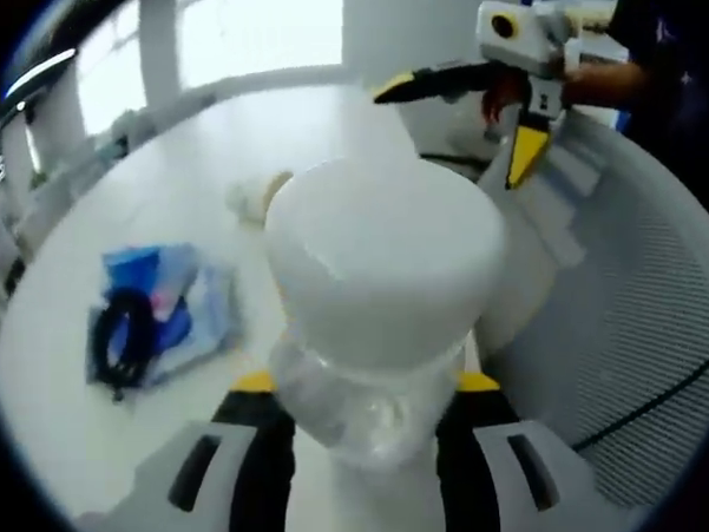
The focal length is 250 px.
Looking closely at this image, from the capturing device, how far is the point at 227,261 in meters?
0.27

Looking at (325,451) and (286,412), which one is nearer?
(286,412)

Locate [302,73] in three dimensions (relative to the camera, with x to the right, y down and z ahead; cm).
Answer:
(-48.6, -175.4, 176.2)

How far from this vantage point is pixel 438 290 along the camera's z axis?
0.04m

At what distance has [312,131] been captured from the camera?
59.3 centimetres

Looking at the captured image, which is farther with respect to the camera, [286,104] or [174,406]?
[286,104]

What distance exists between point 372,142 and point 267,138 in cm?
27.5

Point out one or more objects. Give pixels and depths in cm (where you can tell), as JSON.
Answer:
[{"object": "clear plastic bottle", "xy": [380, 254]}, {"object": "packet", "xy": [162, 308], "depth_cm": 18.9}]

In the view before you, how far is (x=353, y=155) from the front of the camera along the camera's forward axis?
0.47 metres

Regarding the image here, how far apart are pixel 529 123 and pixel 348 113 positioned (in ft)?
2.49

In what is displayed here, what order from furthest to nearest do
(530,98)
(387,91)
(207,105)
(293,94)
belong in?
(207,105), (293,94), (387,91), (530,98)

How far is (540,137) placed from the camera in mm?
112

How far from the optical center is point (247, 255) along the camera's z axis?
27.1 cm

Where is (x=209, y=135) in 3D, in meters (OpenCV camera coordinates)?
(-0.497, -0.444, 0.665)

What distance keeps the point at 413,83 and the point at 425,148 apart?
224.6cm

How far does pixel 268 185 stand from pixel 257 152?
1.023ft

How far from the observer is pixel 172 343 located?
180mm

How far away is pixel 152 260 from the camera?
189 mm
